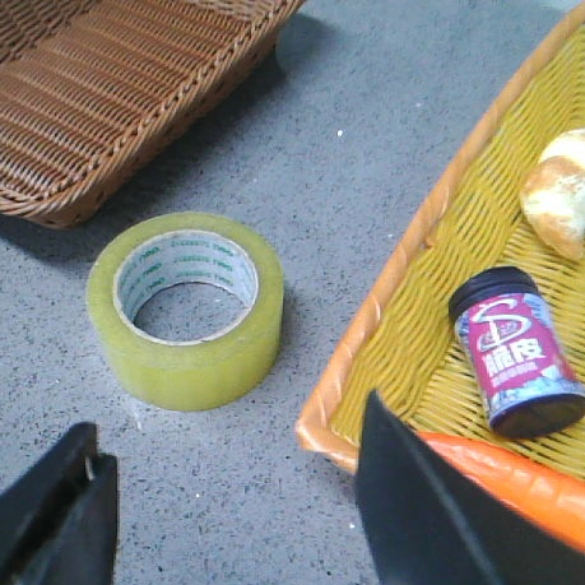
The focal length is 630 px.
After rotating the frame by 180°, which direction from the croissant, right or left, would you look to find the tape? Right.
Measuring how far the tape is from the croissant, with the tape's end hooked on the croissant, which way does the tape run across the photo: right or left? Left.
